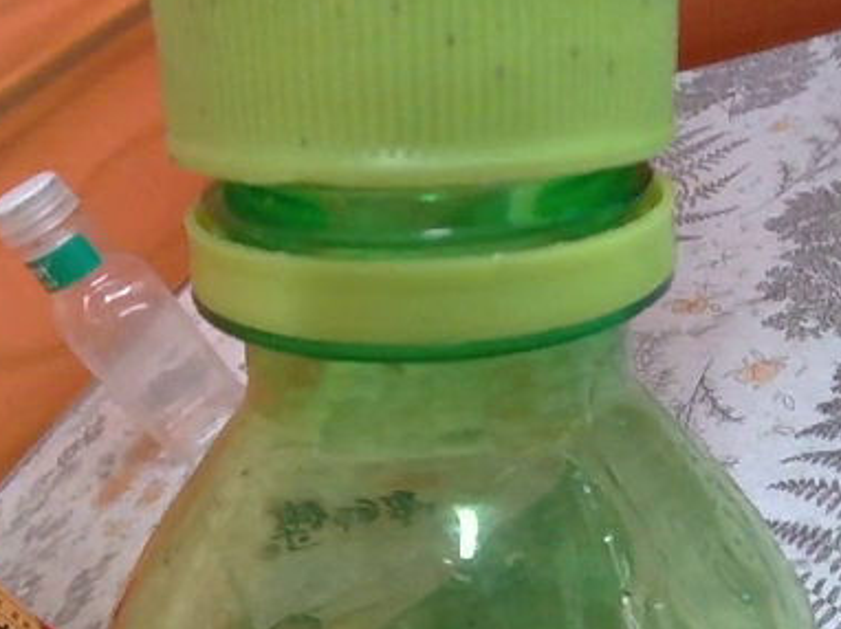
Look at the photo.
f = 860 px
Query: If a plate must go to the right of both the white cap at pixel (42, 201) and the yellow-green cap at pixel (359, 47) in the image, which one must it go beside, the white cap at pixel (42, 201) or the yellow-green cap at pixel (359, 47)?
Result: the yellow-green cap
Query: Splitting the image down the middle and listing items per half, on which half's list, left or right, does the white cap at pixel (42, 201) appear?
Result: left
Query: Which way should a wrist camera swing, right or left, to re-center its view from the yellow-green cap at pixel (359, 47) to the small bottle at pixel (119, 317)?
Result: left
